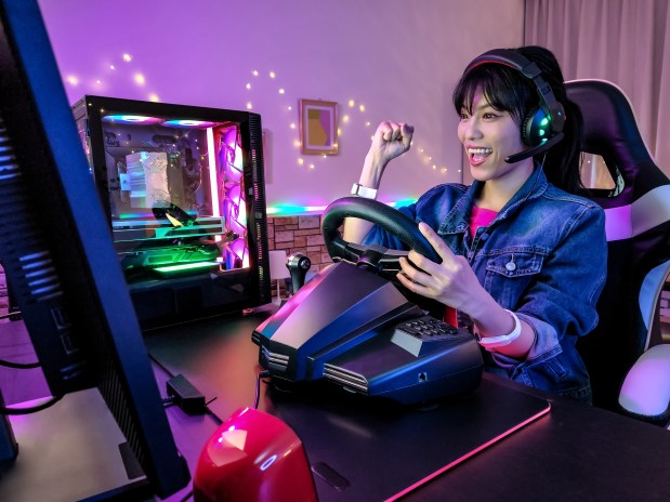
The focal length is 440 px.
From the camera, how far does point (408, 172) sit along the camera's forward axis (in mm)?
2970

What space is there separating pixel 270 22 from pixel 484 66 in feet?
5.47

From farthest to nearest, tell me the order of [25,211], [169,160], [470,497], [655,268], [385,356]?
1. [169,160]
2. [655,268]
3. [385,356]
4. [470,497]
5. [25,211]

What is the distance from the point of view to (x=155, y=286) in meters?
1.10

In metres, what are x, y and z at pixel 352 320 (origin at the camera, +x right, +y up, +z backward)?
(0.02, -0.09, -0.59)

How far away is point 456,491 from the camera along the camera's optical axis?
0.41m

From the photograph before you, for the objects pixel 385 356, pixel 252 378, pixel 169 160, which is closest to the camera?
pixel 385 356

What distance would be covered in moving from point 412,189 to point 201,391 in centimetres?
253

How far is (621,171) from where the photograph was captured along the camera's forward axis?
1041mm

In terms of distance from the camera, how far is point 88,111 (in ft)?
3.40

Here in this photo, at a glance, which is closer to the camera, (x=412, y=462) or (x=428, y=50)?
(x=412, y=462)

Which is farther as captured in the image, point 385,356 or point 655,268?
point 655,268

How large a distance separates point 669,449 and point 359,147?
7.94ft

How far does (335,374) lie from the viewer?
1.84ft

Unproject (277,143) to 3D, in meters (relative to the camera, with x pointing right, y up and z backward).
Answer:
(-0.31, 0.59, -2.41)

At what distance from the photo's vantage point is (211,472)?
28 cm

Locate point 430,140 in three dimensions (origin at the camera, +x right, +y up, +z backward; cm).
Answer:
(66, 77, -307)

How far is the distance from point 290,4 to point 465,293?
222cm

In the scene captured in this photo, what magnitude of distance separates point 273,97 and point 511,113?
1.65 m

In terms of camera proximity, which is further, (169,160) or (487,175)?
(169,160)

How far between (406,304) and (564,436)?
248mm

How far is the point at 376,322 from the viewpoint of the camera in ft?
1.98

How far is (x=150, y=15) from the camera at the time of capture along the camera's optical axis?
6.50 ft
